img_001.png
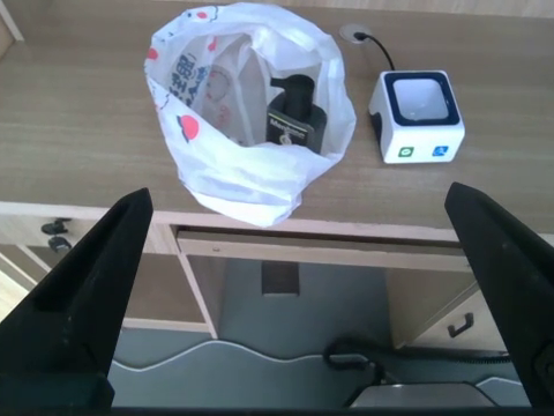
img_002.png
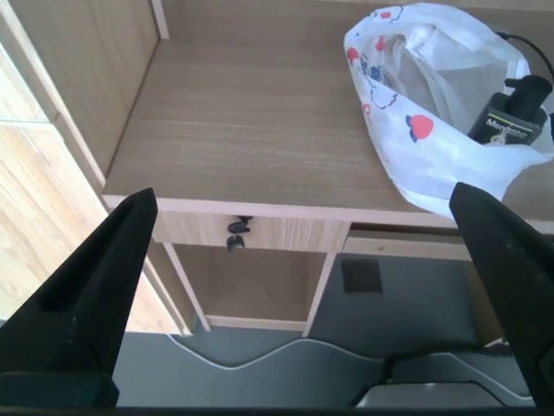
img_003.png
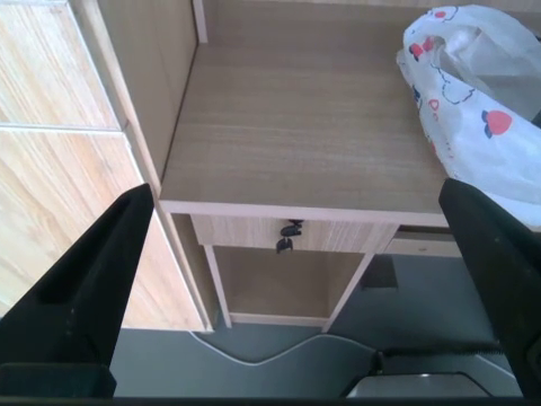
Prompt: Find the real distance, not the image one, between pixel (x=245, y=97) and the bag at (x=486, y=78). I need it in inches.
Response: 14.9 inches

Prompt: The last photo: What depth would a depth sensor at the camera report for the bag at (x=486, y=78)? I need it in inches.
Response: 23.3 inches

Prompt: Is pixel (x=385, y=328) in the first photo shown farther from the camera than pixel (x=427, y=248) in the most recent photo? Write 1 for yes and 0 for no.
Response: 1

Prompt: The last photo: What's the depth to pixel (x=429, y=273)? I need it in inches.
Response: 46.5 inches

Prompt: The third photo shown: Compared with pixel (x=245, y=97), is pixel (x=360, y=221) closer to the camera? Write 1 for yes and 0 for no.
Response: 1

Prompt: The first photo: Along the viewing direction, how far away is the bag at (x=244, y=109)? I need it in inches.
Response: 21.7 inches

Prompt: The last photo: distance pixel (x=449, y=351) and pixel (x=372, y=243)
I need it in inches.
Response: 27.9 inches

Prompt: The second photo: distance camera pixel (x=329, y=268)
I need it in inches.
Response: 26.6 inches

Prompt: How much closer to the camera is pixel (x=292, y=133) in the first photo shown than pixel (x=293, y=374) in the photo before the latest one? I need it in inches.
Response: 23.2 inches

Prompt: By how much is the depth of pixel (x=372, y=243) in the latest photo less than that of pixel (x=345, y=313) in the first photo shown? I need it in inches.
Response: 21.8 inches

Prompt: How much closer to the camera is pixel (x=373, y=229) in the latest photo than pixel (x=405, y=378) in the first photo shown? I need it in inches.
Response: 19.8 inches

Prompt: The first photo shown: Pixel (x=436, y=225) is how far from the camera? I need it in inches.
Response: 18.2 inches

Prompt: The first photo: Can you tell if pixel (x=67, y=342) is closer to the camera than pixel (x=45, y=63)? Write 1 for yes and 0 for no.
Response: 1

